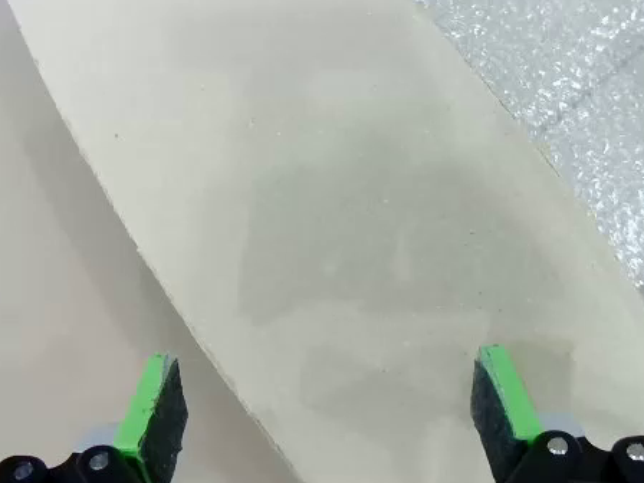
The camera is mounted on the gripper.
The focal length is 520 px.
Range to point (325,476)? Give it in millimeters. 168 mm
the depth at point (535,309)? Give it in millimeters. 143 mm
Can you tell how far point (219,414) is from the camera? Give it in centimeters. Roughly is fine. 25 cm
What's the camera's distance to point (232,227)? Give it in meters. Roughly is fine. 0.17 m
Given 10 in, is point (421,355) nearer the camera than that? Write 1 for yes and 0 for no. 1
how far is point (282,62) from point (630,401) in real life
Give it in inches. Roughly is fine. 6 in
